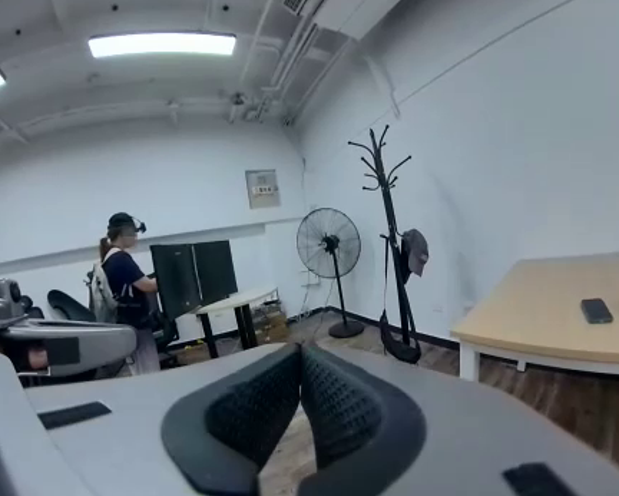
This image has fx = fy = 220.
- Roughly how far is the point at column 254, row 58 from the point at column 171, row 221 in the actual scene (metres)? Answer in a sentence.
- The estimated distance from the point at column 171, row 221 to the point at column 254, row 58 is 2.66 metres.
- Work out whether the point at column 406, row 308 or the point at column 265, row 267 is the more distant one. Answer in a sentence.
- Of the pair the point at column 406, row 308 and the point at column 265, row 267, the one farther out is the point at column 265, row 267.
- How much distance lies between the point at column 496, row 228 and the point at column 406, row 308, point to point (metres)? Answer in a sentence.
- The straight-line distance between the point at column 496, row 228 and the point at column 406, row 308 is 0.95 metres.
